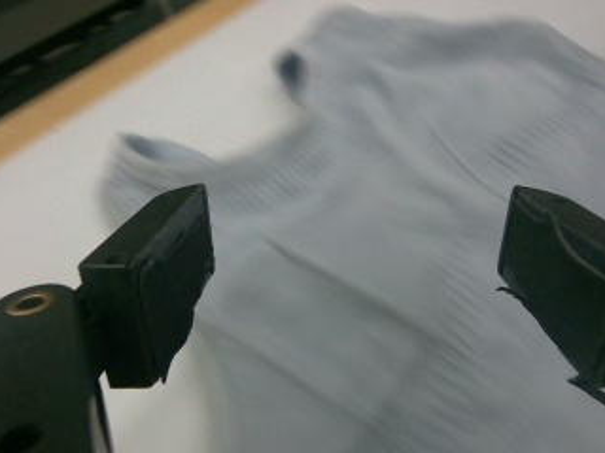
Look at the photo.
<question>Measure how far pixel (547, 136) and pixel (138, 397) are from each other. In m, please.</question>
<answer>0.27 m</answer>
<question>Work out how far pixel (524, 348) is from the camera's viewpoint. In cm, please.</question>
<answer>Pixel (524, 348) sits about 17 cm away.</answer>
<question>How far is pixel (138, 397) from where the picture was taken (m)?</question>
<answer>It's roughly 0.19 m from the lens.</answer>
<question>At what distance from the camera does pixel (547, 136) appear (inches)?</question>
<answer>It's about 10 in away.</answer>
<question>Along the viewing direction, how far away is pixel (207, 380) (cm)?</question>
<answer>19 cm.</answer>
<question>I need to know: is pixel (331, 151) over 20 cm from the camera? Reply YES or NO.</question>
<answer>YES.</answer>
